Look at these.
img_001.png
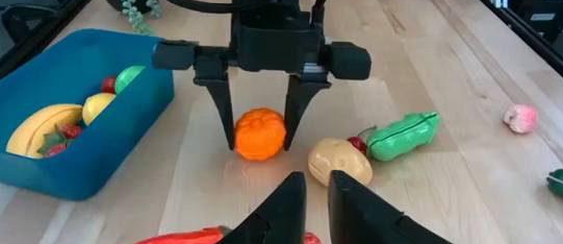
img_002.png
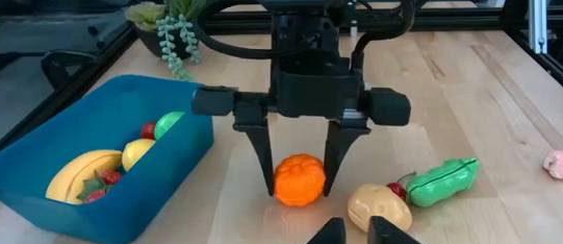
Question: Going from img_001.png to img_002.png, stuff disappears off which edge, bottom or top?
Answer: bottom

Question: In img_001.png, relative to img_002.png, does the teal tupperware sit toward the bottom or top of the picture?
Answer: top

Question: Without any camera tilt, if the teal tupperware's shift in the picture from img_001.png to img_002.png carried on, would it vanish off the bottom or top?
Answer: bottom

